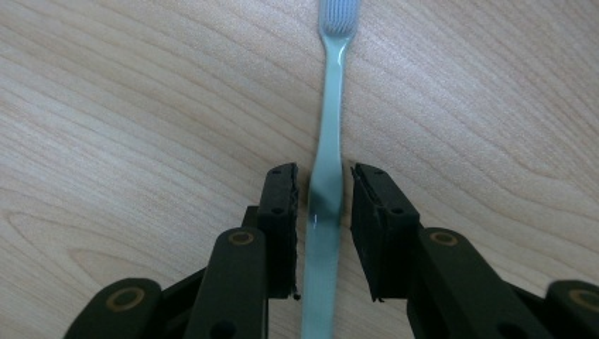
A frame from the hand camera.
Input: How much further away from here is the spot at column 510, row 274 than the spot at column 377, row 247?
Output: 4.7 cm
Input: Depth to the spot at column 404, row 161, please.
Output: 11.1 cm
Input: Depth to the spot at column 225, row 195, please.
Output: 11.7 cm
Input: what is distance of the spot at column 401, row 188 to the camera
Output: 11.4 cm
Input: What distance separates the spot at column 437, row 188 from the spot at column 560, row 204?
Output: 4.6 cm
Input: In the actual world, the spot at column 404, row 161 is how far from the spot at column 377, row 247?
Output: 4.7 cm
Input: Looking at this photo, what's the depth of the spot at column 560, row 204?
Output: 11.3 cm
